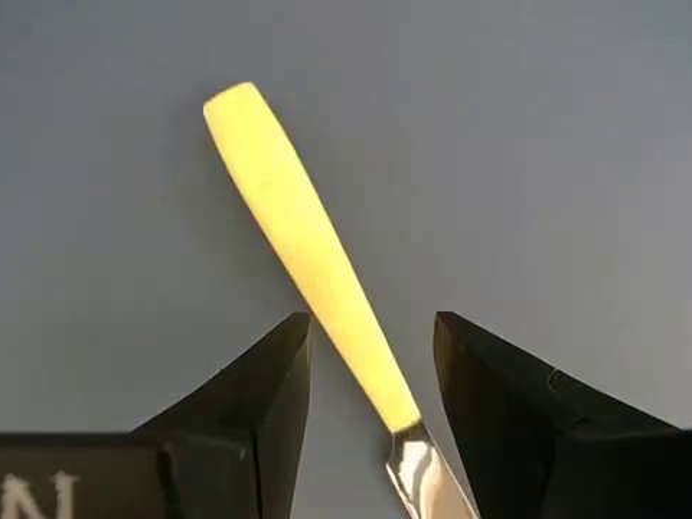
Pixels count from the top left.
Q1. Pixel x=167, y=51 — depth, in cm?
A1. 14.9 centimeters

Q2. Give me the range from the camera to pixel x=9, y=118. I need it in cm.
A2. 13.6 centimeters

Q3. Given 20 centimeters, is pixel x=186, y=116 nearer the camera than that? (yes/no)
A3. yes

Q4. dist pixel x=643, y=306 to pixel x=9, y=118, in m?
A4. 0.212 meters

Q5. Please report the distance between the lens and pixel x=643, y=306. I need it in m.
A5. 0.163 meters

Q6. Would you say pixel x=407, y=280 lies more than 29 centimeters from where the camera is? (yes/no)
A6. no

